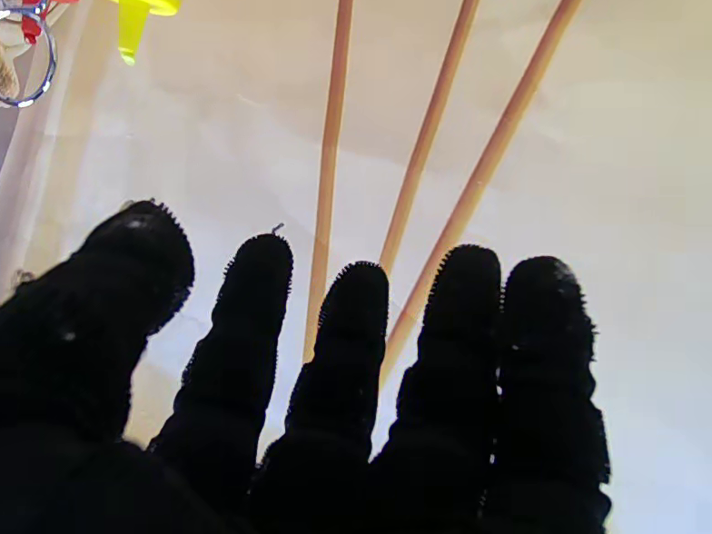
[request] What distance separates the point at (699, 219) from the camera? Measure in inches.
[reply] roughly 13.0 inches
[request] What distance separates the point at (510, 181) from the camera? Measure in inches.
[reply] roughly 14.1 inches
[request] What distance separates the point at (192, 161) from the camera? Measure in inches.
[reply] roughly 16.3 inches
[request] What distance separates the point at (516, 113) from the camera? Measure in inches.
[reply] roughly 14.1 inches
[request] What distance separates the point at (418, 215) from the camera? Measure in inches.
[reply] roughly 14.7 inches
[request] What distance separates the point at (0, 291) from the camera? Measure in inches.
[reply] roughly 17.1 inches
